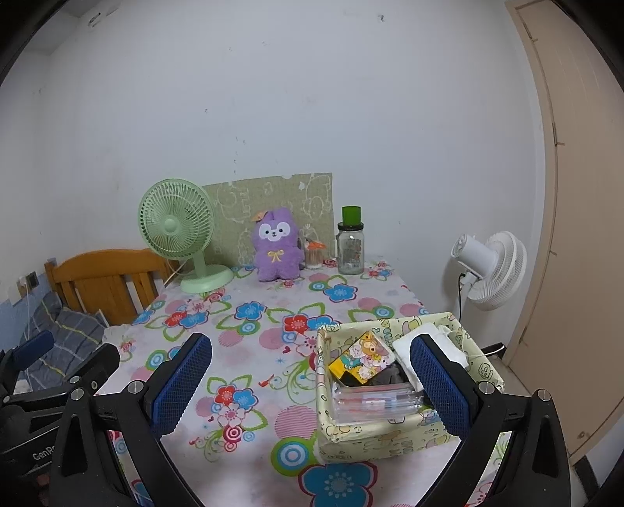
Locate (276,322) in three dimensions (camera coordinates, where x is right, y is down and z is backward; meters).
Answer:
(-0.069, 0.113, -0.484)

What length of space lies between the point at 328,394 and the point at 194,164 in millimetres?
754

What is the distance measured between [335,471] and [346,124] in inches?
31.99

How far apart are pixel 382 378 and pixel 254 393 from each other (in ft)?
0.614

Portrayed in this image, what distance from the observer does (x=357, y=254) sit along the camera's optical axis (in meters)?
0.656

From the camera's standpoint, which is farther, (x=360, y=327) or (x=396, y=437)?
(x=360, y=327)

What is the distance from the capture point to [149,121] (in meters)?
0.581

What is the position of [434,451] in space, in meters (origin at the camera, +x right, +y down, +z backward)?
(0.148, 0.219, -0.195)

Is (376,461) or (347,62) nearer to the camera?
(376,461)

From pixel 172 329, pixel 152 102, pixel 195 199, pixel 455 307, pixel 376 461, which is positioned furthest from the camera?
pixel 455 307

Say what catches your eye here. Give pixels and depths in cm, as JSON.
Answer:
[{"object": "basket", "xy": [374, 433], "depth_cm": 16.3}]

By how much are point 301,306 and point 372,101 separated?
0.659 metres

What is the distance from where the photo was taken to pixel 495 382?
0.581 feet

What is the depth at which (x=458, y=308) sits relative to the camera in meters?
0.921

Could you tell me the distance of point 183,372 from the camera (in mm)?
79

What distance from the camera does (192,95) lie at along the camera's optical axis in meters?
0.568

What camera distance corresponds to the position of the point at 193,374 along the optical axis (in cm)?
8.6

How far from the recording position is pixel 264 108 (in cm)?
61.4
